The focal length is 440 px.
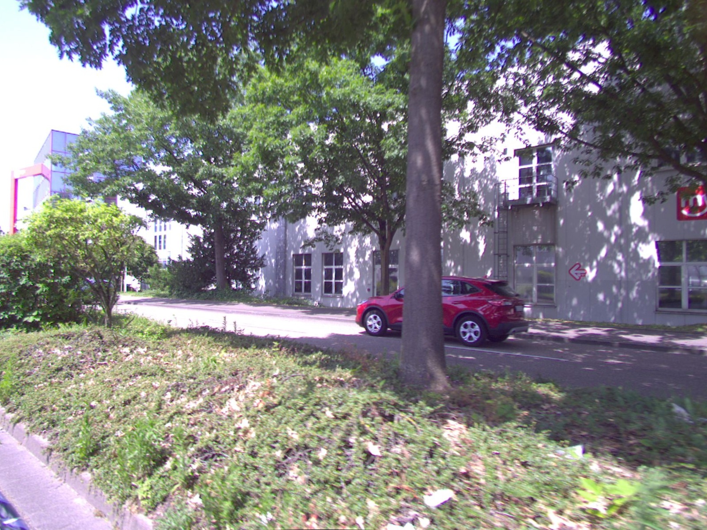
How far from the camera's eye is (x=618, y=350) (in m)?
10.7

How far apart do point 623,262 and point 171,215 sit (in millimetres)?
23154

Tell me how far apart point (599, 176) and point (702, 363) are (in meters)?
7.22

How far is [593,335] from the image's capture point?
12458 mm

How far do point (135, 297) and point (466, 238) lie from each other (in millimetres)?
24117

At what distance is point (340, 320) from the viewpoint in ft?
54.5

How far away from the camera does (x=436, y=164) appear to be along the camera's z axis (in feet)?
13.9

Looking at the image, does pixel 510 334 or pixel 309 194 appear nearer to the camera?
pixel 510 334

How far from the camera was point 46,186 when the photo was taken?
165 ft

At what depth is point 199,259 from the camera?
28.6 meters

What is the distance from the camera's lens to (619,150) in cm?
1366

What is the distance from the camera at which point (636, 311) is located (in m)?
20.4

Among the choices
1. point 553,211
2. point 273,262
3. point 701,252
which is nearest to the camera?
point 701,252

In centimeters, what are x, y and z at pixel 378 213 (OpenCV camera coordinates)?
(116, -235, 2098)

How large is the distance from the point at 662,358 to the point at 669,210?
13.1m

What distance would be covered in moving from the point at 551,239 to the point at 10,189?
219 ft

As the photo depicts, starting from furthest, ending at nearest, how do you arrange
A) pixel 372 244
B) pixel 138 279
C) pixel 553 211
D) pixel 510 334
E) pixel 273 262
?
pixel 138 279 > pixel 273 262 > pixel 372 244 > pixel 553 211 > pixel 510 334

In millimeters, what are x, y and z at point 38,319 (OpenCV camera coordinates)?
(-6519, 1108, 8717)

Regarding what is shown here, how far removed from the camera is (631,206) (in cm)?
2065

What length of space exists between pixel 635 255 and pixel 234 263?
2415 centimetres

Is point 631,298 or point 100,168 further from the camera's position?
point 100,168

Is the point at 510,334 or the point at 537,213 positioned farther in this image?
the point at 537,213

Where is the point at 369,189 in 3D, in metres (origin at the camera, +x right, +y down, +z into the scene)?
(0.66, -3.16, 19.10)
